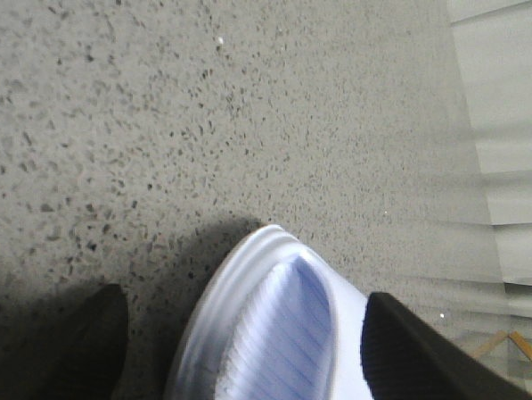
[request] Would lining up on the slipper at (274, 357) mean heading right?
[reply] yes
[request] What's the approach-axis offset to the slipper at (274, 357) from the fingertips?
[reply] 3.3 cm
